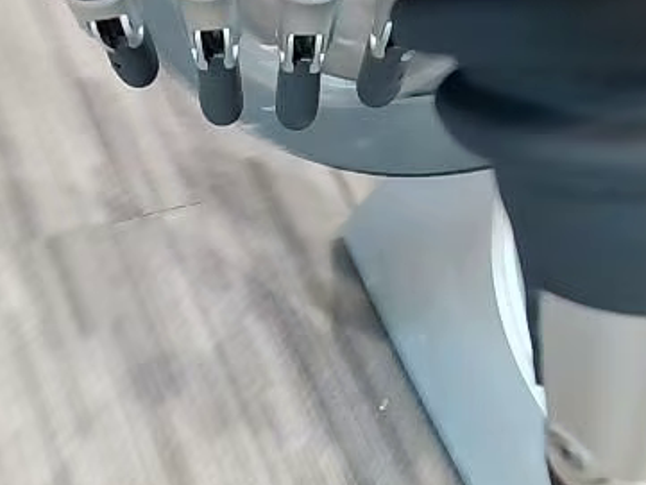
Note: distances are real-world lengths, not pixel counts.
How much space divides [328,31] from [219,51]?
0.100ft

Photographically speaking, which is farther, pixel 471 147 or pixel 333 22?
pixel 333 22

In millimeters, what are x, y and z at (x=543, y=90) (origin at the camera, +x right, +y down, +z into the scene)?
(21, -14, 55)

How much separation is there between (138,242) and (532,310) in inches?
24.57

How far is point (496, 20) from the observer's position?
5.5 centimetres

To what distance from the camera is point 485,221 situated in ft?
1.655

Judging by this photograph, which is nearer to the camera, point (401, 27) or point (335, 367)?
point (401, 27)

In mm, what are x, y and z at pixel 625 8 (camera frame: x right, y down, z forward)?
(24, -19, 48)

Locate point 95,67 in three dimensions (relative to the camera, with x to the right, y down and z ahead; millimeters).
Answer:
(-307, -237, 742)

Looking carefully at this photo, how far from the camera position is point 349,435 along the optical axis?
2.115 ft

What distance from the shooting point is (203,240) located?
2.247 ft

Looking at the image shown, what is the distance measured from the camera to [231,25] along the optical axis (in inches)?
5.44

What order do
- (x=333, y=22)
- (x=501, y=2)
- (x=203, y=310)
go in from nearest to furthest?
(x=501, y=2) < (x=333, y=22) < (x=203, y=310)

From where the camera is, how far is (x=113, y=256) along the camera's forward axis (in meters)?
0.628

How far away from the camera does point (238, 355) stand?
634 millimetres

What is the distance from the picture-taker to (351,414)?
0.658 m

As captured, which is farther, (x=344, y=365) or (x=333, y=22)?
(x=344, y=365)

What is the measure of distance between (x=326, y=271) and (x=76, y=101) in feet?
1.280

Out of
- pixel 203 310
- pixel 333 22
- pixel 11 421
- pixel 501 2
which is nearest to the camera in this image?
pixel 501 2

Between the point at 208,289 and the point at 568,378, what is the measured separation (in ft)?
1.991

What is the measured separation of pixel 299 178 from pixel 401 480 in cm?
41.0

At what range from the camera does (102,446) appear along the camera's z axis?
0.536 meters

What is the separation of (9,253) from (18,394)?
0.154 metres
